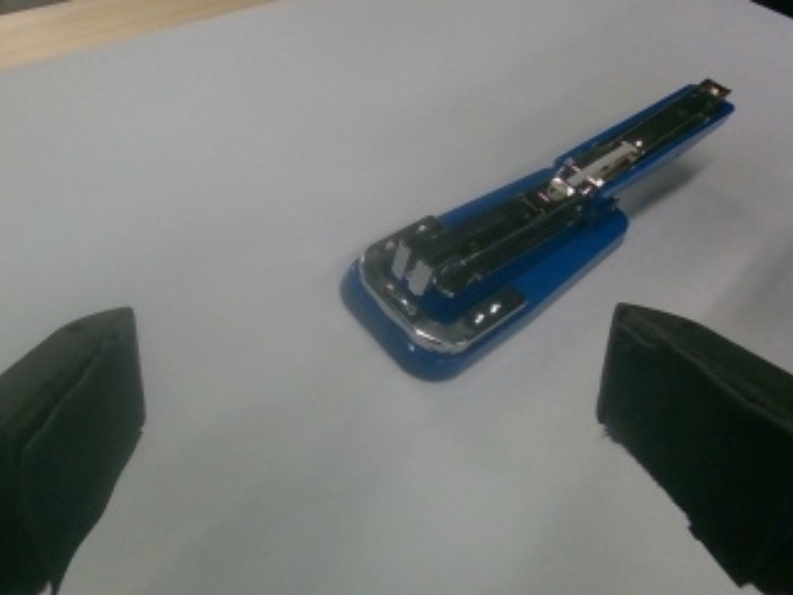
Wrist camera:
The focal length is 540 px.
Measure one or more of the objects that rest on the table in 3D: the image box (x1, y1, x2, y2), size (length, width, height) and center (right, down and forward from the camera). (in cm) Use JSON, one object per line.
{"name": "blue stapler", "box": [342, 79, 734, 379], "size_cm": [21.1, 5.5, 3.9], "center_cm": [7.0, -4.2, 24.3]}

